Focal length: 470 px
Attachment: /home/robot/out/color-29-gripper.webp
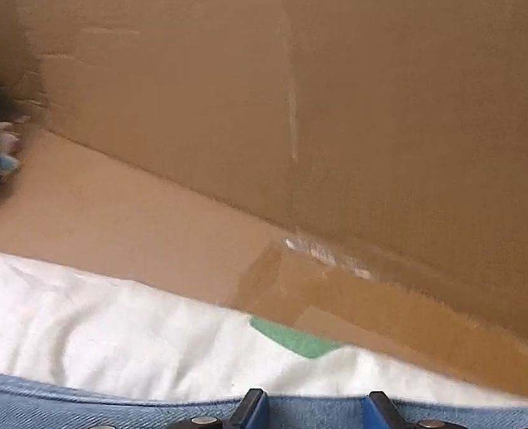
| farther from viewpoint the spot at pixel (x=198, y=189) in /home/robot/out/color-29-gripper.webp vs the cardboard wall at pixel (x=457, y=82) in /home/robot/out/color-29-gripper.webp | the spot at pixel (x=198, y=189) in /home/robot/out/color-29-gripper.webp |
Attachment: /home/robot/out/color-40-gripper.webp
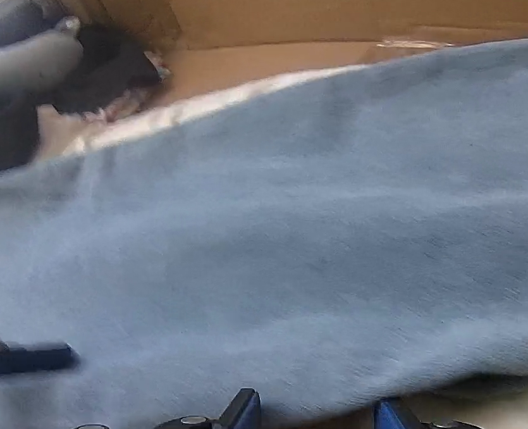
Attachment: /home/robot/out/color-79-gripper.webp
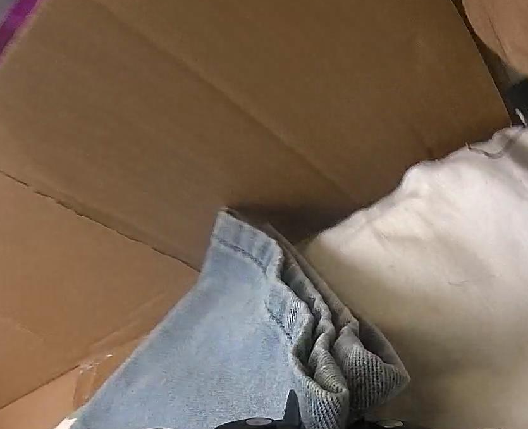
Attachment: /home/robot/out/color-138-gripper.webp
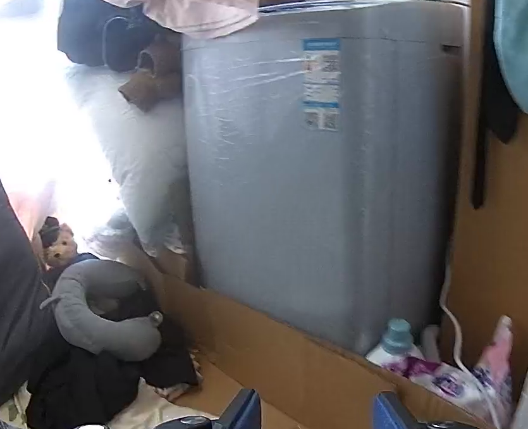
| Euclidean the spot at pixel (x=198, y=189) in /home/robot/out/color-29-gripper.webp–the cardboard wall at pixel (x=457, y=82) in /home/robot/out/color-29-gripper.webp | 21.6 centimetres |
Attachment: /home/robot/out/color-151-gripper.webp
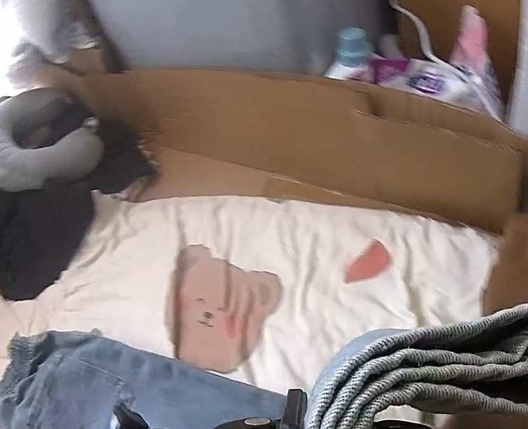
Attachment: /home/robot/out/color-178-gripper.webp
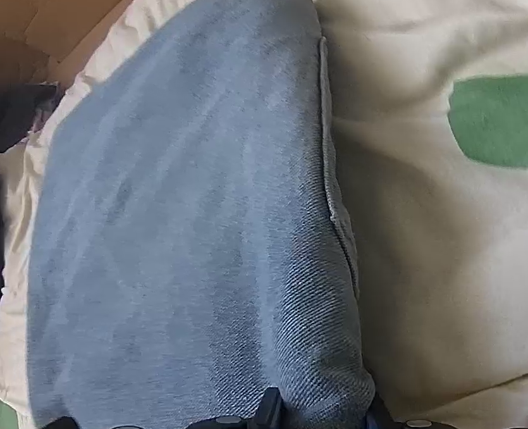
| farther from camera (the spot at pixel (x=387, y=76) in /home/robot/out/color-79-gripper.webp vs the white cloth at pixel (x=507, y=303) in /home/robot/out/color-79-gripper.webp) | the spot at pixel (x=387, y=76) in /home/robot/out/color-79-gripper.webp |
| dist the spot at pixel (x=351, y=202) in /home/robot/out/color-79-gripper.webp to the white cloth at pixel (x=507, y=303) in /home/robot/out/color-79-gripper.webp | 11.0 centimetres |
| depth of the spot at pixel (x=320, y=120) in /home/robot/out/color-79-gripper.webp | 21.2 centimetres |
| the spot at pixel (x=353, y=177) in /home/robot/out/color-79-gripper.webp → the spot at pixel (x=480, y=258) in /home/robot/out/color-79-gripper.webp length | 8.4 centimetres |
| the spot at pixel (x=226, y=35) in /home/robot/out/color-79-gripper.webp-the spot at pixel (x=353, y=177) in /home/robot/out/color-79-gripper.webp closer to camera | the spot at pixel (x=226, y=35) in /home/robot/out/color-79-gripper.webp |
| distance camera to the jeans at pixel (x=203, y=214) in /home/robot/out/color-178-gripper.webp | 17.7 centimetres |
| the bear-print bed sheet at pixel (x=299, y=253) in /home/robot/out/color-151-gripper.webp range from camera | 71.1 centimetres |
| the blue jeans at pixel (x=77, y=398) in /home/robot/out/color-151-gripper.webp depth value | 63.2 centimetres |
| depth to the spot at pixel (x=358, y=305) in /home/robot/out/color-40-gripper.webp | 18.4 centimetres |
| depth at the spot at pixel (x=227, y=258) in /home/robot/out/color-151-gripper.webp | 74.1 centimetres |
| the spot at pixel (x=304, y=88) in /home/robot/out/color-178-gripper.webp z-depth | 17.6 centimetres |
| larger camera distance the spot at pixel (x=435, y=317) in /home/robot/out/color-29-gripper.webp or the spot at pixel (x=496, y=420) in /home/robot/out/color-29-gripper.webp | the spot at pixel (x=435, y=317) in /home/robot/out/color-29-gripper.webp |
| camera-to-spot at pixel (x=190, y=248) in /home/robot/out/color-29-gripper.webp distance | 30.3 centimetres |
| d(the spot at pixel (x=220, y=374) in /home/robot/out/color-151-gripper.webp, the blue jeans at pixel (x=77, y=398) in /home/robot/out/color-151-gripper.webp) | 23.5 centimetres |
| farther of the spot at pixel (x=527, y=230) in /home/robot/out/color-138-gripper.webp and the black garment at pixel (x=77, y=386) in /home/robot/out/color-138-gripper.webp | the black garment at pixel (x=77, y=386) in /home/robot/out/color-138-gripper.webp |
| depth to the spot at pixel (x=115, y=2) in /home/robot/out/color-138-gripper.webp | 82.8 centimetres |
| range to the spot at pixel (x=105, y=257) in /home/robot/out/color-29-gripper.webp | 30.7 centimetres |
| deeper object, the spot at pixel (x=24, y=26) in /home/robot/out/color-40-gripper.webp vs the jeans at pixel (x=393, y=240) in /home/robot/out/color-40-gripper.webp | the spot at pixel (x=24, y=26) in /home/robot/out/color-40-gripper.webp |
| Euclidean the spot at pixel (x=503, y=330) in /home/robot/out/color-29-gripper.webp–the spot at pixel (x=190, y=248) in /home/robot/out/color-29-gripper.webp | 19.3 centimetres |
